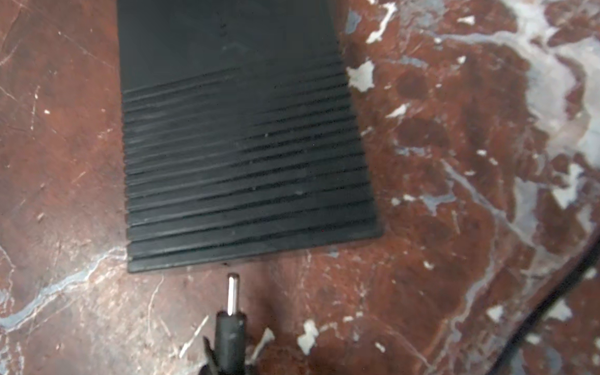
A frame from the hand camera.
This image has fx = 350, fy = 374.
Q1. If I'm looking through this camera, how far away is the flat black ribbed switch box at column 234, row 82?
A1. about 3.8 inches

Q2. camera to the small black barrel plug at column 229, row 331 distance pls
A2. about 3.5 inches

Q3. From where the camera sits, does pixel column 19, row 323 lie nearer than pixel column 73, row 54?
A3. yes

